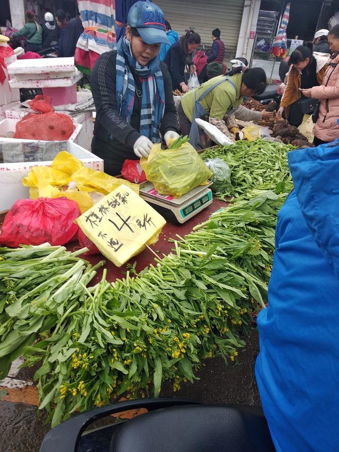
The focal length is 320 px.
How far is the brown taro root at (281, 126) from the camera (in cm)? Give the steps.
Endpoints: (272, 133), (286, 121)
Actual span ≈ 33.3 cm
Span in the image = sqrt((286 - 272)^2 + (133 - 121)^2) = 18 px
Distance = focal length * actual span / span in the image = 320 * 33.3 / 18 = 592.0 cm
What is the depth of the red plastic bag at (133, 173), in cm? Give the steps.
Endpoints: (120, 173), (144, 173)
Actual span ≈ 18.0 cm
Span in the image = 144 - 120 = 24 px
Distance = focal length * actual span / span in the image = 320 * 18.0 / 24 = 240.0 cm
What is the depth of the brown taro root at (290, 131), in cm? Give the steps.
Endpoints: (278, 133), (300, 133)
Actual span ≈ 37.7 cm
Span in the image = 300 - 278 = 22 px
Distance = focal length * actual span / span in the image = 320 * 37.7 / 22 = 548.4 cm
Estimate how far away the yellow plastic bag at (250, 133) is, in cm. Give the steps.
Endpoints: (242, 130), (260, 130)
Actual span ≈ 26.8 cm
Span in the image = 260 - 242 = 18 px
Distance = focal length * actual span / span in the image = 320 * 26.8 / 18 = 476.4 cm
